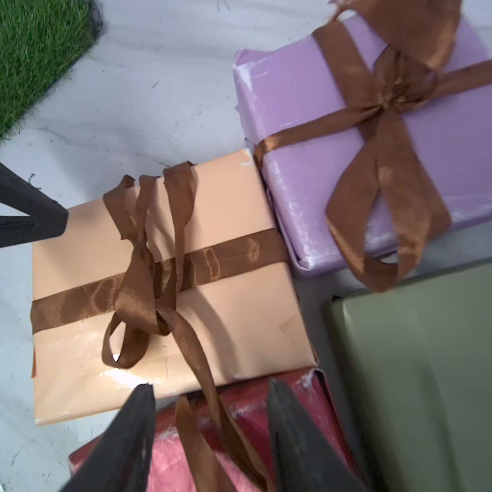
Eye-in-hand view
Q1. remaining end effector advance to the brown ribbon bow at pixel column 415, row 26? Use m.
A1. 0.113 m

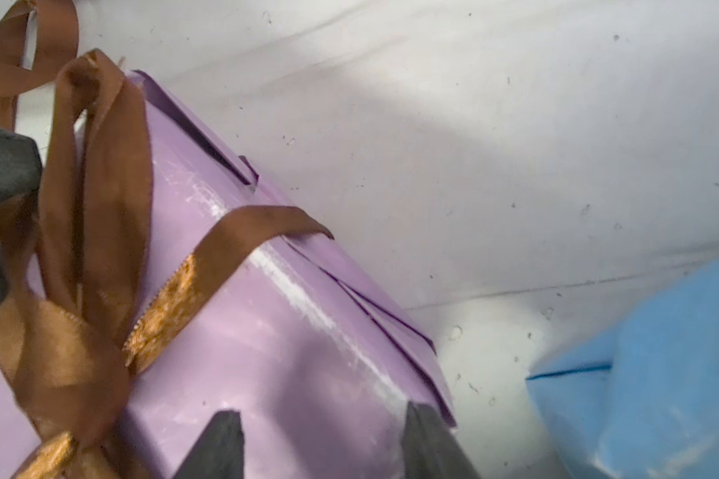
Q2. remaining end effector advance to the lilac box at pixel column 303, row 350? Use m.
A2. 0.015 m

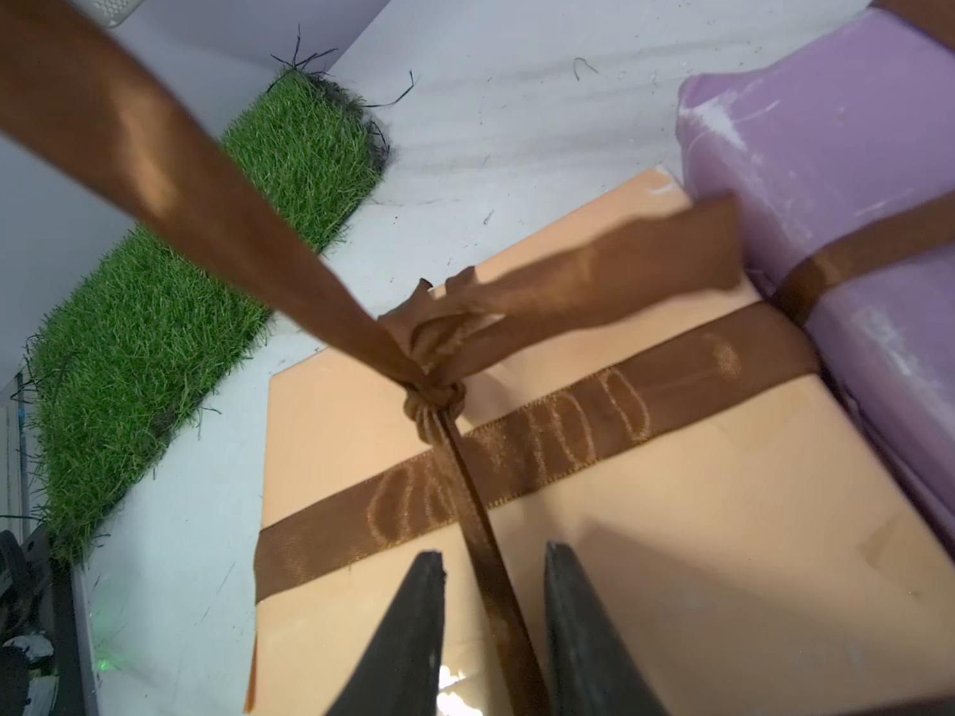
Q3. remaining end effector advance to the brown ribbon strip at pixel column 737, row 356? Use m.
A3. 0.028 m

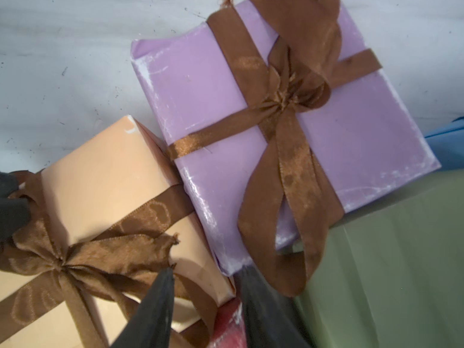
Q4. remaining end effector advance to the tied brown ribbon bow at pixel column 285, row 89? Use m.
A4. 0.054 m

